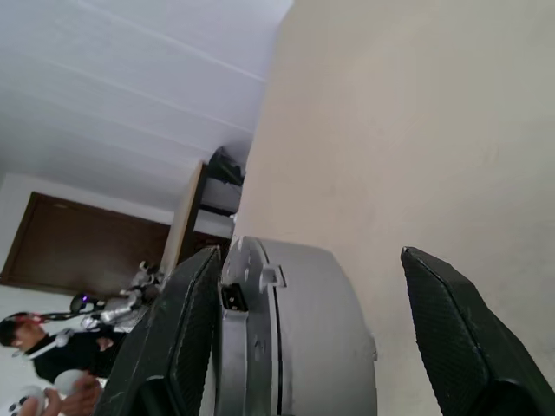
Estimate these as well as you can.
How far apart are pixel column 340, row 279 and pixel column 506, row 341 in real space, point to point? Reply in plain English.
I'd say 4.0 centimetres.
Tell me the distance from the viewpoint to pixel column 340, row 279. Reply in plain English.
Around 9.5 centimetres.
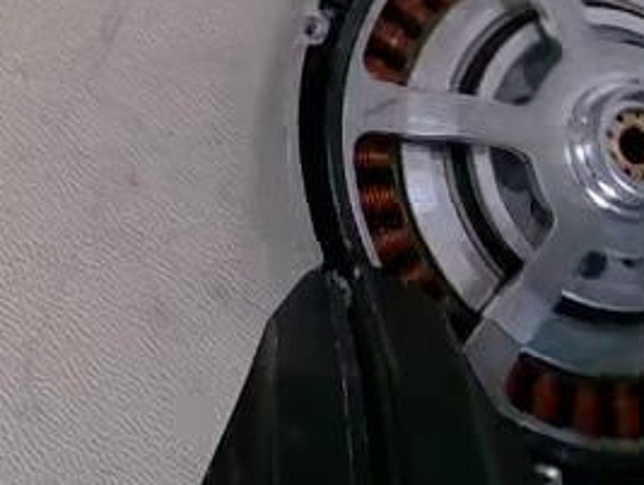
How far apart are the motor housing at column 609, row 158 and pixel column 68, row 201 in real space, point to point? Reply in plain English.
I'd say 7.6 centimetres.
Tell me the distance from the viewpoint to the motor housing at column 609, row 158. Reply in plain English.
Around 12.5 centimetres.
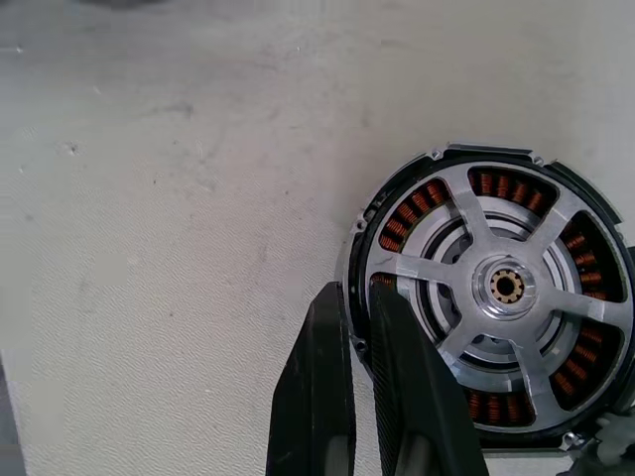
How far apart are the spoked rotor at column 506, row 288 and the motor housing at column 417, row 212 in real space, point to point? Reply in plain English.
I'd say 3.0 centimetres.
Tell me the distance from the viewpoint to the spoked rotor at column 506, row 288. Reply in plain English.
Around 10.1 centimetres.
